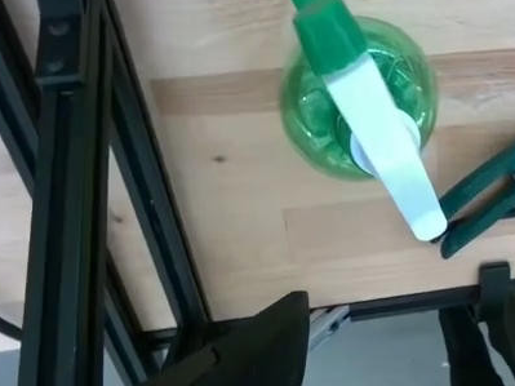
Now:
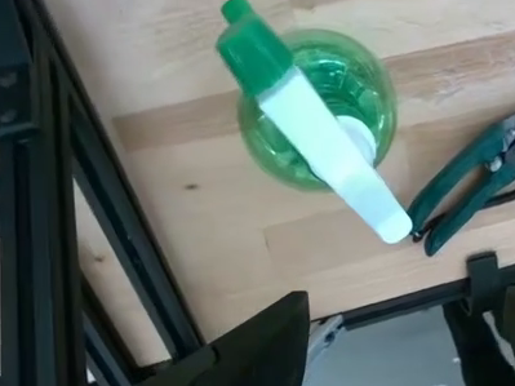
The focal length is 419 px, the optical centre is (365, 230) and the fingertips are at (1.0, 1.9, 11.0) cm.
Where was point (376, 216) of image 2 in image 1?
[414, 210]
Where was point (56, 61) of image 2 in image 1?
[105, 16]
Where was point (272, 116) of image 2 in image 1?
[335, 98]
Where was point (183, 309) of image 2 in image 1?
[195, 280]
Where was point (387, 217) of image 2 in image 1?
[425, 213]
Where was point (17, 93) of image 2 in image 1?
[67, 43]
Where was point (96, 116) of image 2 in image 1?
[135, 77]
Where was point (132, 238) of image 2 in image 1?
[154, 202]
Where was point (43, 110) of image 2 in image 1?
[89, 64]
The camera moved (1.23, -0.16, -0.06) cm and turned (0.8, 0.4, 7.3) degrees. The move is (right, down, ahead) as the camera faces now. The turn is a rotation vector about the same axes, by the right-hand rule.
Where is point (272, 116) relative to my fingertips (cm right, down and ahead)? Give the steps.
Match in image 1: (335, 98)
Lens distortion: small
With the camera's turn undone = (335, 98) rotated by (-0.8, -0.4, -7.3) degrees = (316, 109)
Disparity in x = 316 - 272 = 44 px
Pixels from centre = 316 - 365 = -49 px
Depth = (focal length × move right - pixels from centre × move ahead) / disparity = (419 × 1.23 - (-49) × (-0.06)) / 44 = (515.37 - 2.94) / 44 = 512.43 / 44 = 11.6 cm
Right of the camera = (x - centre x) × depth / focal length = (272 - 365) × 11.6 / 419 = -2.6 cm
Down from the camera = (y - centre y) × depth / focal length = (116 - 230) × 11.6 / 419 = -3.2 cm
From the fingertips = (right, down, depth) - fingertips = (-2.6, -3.2, 11.6) - (1.0, 1.9, 11.0) = (-3.6, -5.1, 0.6) cm
Between the fingers? no
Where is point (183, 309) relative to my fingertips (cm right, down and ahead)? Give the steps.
Match in image 1: (195, 280)
Lens distortion: small
With the camera's turn undone = (195, 280) rotated by (-0.8, -0.4, -7.3) degrees = (199, 308)
Disparity in x = 199 - 183 = 16 px
Pixels from centre = 199 - 365 = -166 px
Depth = (focal length × move right - pixels from centre × move ahead) / disparity = (419 × 1.23 - (-166) × (-0.06)) / 16 = (515.37 - 9.96) / 16 = 505.41 / 16 = 31.6 cm
Right of the camera = (x - centre x) × depth / focal length = (183 - 365) × 31.6 / 419 = -13.7 cm
Down from the camera = (y - centre y) × depth / focal length = (309 - 230) × 31.6 / 419 = 6.0 cm
From the fingertips = (right, down, depth) - fingertips = (-13.7, 6.0, 31.6) - (1.0, 1.9, 11.0) = (-14.7, 4.1, 20.6) cm
Between the fingers? no
